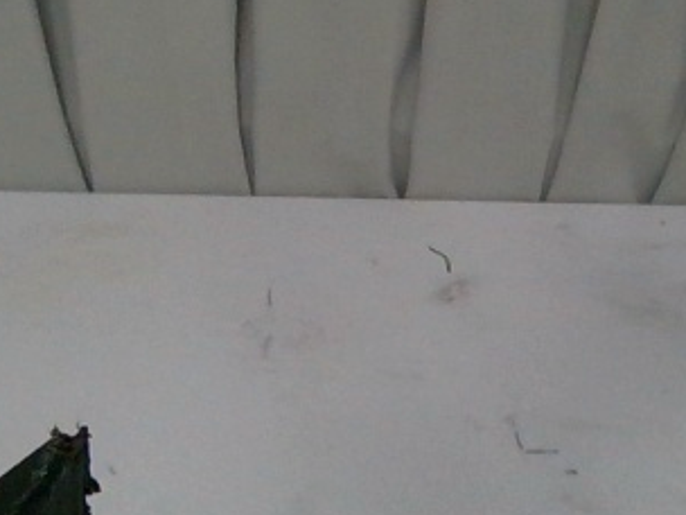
- Tell me which of the point at (125, 466) and the point at (77, 319) is more distant from the lens.
A. the point at (77, 319)
B. the point at (125, 466)
- A
- Tell me which of the point at (587, 238) and the point at (240, 378) is more distant from the lens.
A. the point at (587, 238)
B. the point at (240, 378)
- A
- Tell me how far into the scene the point at (569, 299) sits, measured from the camera.
A. 22.8 centimetres
B. 59.0 centimetres
C. 36.7 centimetres
D. 14.2 centimetres
- B
- Guess how far the point at (596, 324) is from the lens.
A. 84.1 centimetres
B. 56.9 centimetres
C. 38.5 centimetres
- B
- i need the depth for the point at (1, 73)
A. 43.1 centimetres
B. 62.6 centimetres
C. 29.7 centimetres
- B
- Estimate, in the real 3D scene, the distance from the point at (1, 73) to the point at (569, 299).
A. 22.9 centimetres
B. 41.8 centimetres
- B
